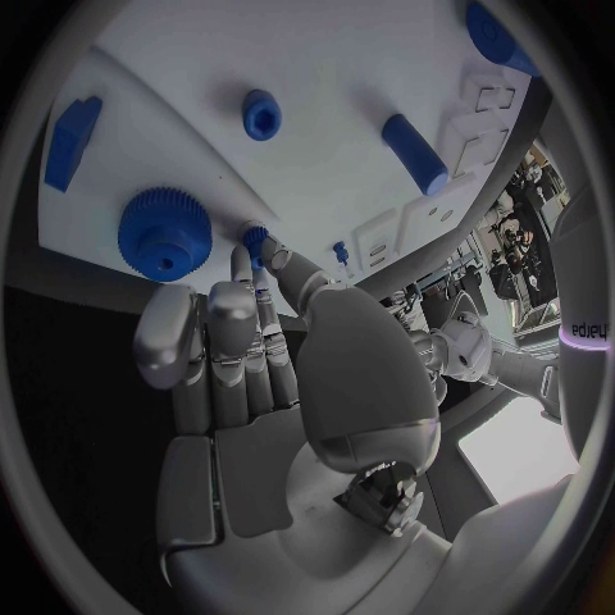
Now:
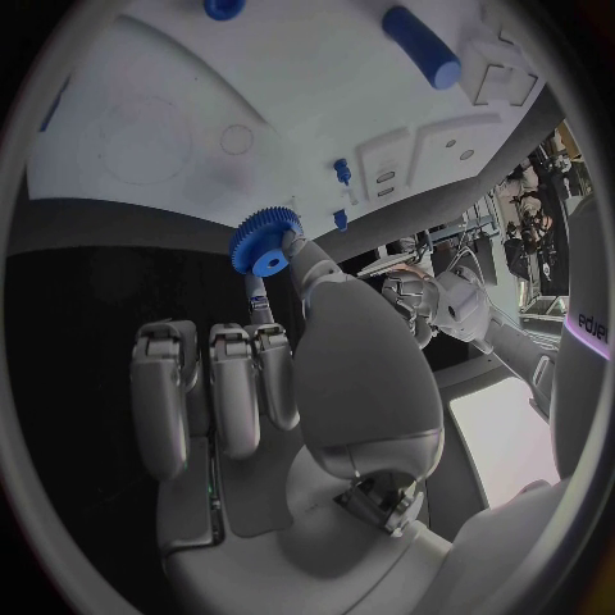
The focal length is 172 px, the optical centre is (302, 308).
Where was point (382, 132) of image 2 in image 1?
[374, 215]
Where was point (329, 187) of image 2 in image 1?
[328, 264]
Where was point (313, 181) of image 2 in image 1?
[314, 262]
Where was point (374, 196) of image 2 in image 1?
[368, 267]
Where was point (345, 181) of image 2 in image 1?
[343, 261]
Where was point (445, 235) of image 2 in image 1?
[432, 281]
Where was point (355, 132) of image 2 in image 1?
[352, 219]
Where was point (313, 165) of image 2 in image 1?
[315, 250]
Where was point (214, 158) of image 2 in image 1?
[229, 247]
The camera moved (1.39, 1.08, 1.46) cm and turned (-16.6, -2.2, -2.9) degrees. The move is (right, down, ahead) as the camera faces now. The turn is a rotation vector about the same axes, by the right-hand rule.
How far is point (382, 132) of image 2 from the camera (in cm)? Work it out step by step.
Match in image 1: (374, 215)
Lens distortion: too large to triangulate
Depth ≈ 11.4 cm
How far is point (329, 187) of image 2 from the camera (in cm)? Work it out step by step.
Match in image 1: (328, 264)
Lens distortion: too large to triangulate
Depth ≈ 18.6 cm
